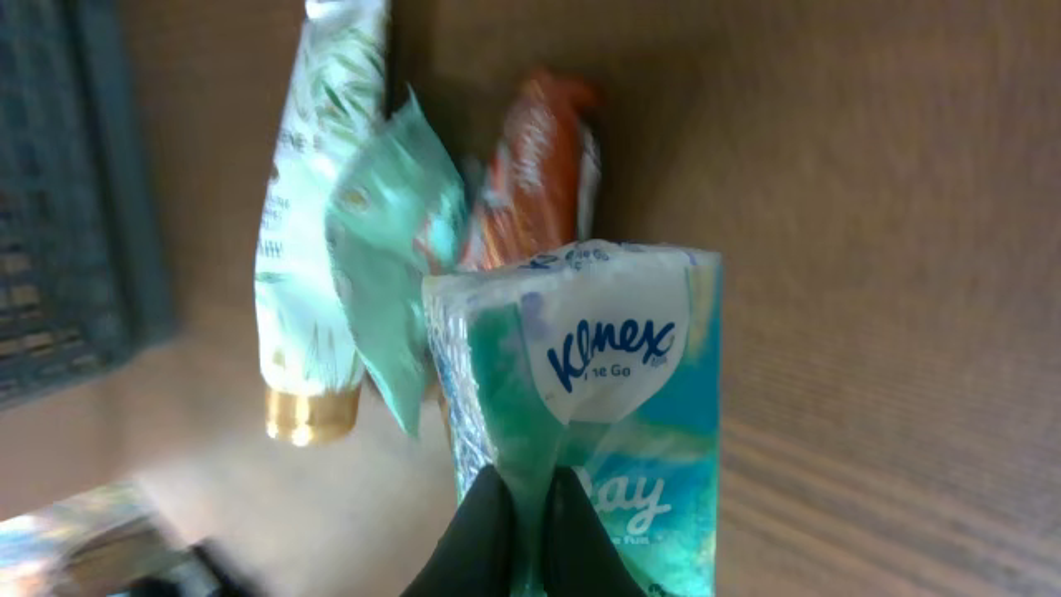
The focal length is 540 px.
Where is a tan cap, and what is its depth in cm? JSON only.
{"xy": [307, 420], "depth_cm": 26.9}
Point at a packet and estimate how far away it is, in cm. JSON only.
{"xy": [572, 332], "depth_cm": 8.4}
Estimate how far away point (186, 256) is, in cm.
45.6
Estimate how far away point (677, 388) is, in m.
0.090
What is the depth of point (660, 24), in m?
0.166
